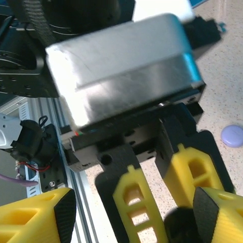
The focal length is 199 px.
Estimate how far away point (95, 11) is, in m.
0.13
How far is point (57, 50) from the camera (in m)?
0.05
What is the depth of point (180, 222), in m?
0.10
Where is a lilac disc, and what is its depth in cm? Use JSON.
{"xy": [234, 135], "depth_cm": 41.0}
